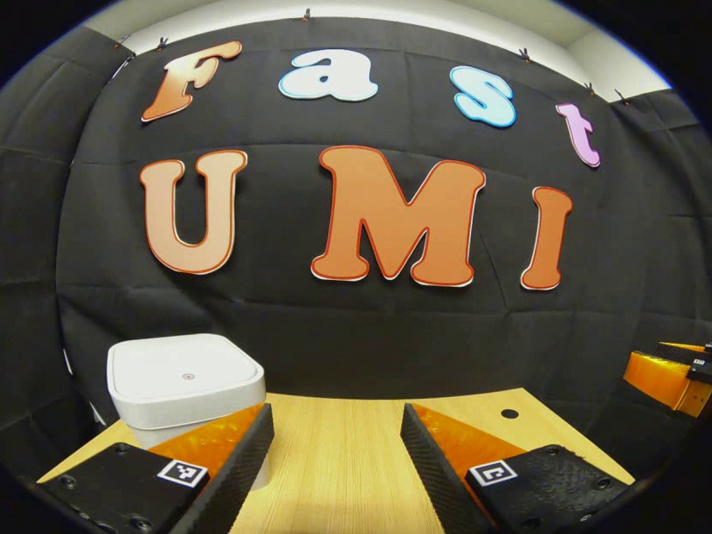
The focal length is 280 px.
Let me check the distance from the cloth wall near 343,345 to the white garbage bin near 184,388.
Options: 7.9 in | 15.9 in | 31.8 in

15.9 in

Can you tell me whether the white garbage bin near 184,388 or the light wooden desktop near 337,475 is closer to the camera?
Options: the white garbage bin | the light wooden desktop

the white garbage bin

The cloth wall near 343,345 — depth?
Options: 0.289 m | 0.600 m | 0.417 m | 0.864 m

0.600 m

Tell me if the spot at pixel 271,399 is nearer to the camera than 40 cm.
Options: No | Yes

No

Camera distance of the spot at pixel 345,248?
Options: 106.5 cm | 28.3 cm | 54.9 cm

54.9 cm

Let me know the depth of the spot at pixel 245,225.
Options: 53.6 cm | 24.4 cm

53.6 cm

